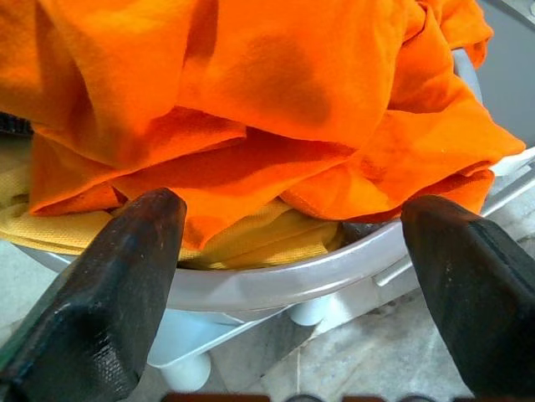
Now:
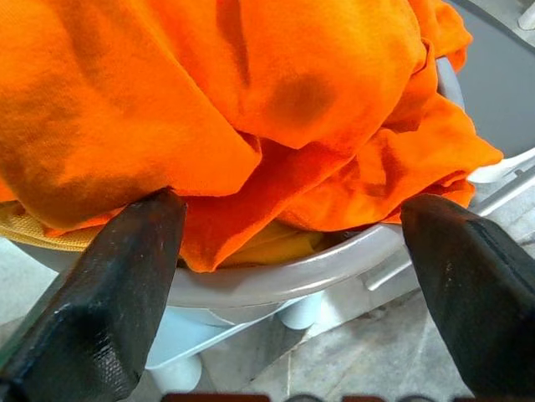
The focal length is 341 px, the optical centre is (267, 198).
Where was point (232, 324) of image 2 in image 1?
[241, 322]
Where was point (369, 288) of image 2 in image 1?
[379, 284]
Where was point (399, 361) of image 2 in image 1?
[410, 357]
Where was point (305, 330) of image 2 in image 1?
[314, 326]
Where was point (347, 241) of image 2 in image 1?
[360, 240]
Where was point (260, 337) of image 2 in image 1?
[269, 334]
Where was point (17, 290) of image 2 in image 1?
[27, 288]
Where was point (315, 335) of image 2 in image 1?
[324, 331]
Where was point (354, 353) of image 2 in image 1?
[364, 348]
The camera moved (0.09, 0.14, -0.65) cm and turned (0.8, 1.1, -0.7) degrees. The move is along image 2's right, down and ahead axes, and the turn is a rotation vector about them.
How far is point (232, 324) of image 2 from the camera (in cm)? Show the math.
In image 1: (241, 322)
Lens distortion: small
Without the rotation = (241, 322) rotated by (-0.8, -1.1, 0.7) degrees = (233, 327)
Shift in y = 327 - 324 = 3 px, too small to triangulate
Depth ≈ 42.1 cm
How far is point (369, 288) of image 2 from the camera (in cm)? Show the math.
In image 1: (379, 284)
Lens distortion: small
Without the rotation = (379, 284) rotated by (-0.8, -1.1, 0.7) degrees = (371, 290)
Shift in x = 371 - 369 = 2 px, too small to triangulate
Depth ≈ 74.3 cm
